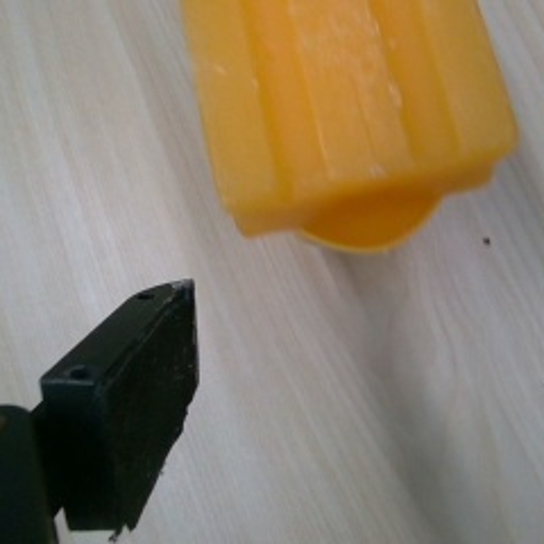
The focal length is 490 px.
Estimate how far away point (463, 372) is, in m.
0.18
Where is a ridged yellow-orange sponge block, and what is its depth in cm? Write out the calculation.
Position in the image: (357, 107)
Opposite edges: (205, 125), (515, 125)
Size in pixels = 515 − 205 = 310 px
True size ≈ 7.1 cm
Depth = focal length × true size ÷ size in pixels = 490 × 7.1 ÷ 310 = 11.2 cm
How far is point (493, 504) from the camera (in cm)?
17.6
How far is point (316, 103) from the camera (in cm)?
11.3
